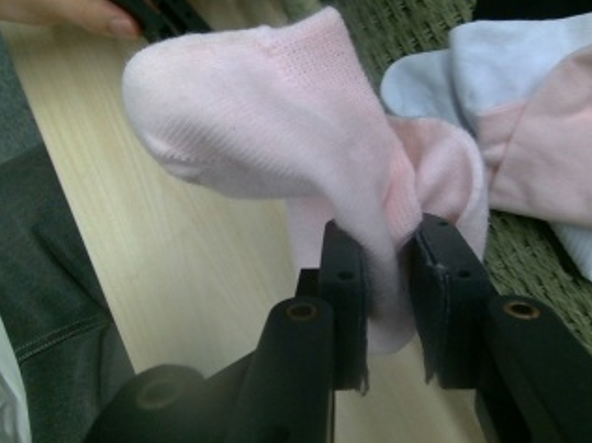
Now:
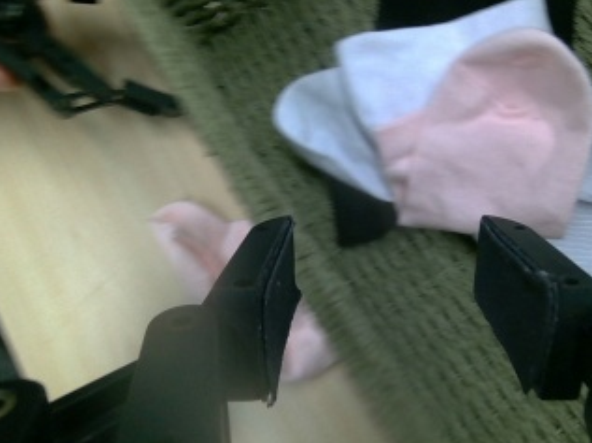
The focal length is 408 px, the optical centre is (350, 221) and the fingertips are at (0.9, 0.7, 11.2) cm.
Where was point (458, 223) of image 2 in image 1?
[543, 211]
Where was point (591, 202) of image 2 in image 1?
out of view
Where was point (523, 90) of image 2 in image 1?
out of view
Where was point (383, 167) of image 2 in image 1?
[479, 150]
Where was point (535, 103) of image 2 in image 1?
out of view
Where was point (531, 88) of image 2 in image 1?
out of view
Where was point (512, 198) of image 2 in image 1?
out of view
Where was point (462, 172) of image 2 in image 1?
[555, 164]
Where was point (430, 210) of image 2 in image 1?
[516, 195]
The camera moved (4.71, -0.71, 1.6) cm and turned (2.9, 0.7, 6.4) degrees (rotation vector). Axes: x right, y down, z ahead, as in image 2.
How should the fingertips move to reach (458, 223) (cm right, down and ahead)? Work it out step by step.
Same point in image 1: (543, 211)
Lens distortion: small
Without the rotation = (543, 211) rotated by (-2.9, -0.7, -6.4) degrees = (536, 211)
Parallax in x = 536 - 458 = 78 px
Pixels from centre = 536 - 350 = 186 px
Depth = (focal length * move right - pixels from centre * move ahead) / parallax = (408 * 4.71 - 186 * 1.6) / 78 = (1921.68 - 297.6) / 78 = 1624.08 / 78 = 20.8 cm
Right of the camera = (x - centre x) * depth / focal length = (458 - 350) * 20.8 / 408 = 5.5 cm
Down from the camera = (y - centre y) * depth / focal length = (223 - 221) * 20.8 / 408 = 0.1 cm
From the fingertips = (right, down, depth) - fingertips = (5.5, 0.1, 20.8) - (0.9, 0.7, 11.2) = (4.6, -0.6, 9.6) cm
Is that point where the fingertips would close? no
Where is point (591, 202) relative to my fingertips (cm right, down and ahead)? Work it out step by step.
Same point in image 1: out of view, so can't triangulate
Depth: about 22.0 cm
Right of the camera = (x - centre x) * depth / focal length = (591 - 350) * 22.0 / 408 = 13.0 cm
Down from the camera = (y - centre y) * depth / focal length = (202 - 221) * 22.0 / 408 = -1.0 cm
From the fingertips = (right, down, depth) - fingertips = (13.0, -1.0, 22.0) - (0.9, 0.7, 11.2) = (12.1, -1.7, 10.8) cm
Is that point where the fingertips would close? no
